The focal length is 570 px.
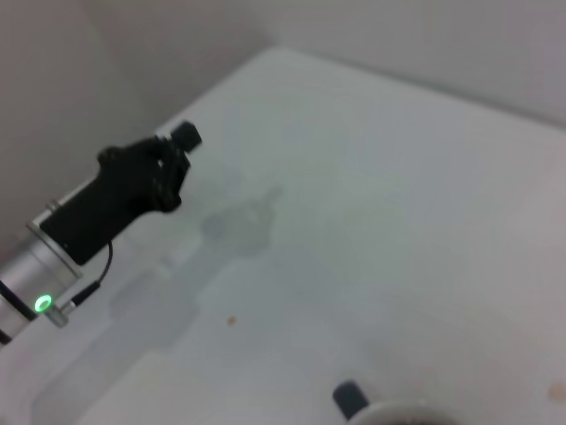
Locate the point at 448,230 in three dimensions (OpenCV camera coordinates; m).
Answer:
(0.134, 0.014, 0.463)

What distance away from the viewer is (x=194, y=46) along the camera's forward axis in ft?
3.290

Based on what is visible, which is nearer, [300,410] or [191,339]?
[300,410]

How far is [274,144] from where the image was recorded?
625mm

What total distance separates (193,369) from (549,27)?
37.5 centimetres

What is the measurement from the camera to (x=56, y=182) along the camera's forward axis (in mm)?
1508

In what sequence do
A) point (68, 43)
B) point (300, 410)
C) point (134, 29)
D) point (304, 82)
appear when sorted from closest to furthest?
point (300, 410), point (304, 82), point (134, 29), point (68, 43)

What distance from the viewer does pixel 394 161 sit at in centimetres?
54.1

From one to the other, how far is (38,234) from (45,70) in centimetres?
111.4

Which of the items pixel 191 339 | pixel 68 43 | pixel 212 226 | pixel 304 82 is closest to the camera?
pixel 191 339

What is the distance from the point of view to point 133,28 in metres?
1.188

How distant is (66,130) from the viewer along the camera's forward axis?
4.796 feet

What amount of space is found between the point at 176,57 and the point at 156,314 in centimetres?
72.6

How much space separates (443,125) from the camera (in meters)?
0.551

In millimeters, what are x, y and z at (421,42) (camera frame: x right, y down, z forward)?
(133, -163, 552)

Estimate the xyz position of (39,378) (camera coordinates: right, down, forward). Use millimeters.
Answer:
(-209, 143, 501)

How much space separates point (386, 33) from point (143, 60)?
82.8 centimetres

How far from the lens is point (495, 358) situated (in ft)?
1.238

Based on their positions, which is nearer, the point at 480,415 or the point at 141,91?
the point at 480,415

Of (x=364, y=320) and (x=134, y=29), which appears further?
(x=134, y=29)

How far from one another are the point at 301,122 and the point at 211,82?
0.467 m

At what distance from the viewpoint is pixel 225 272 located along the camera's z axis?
51.5 centimetres

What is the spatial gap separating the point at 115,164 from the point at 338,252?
0.194 m
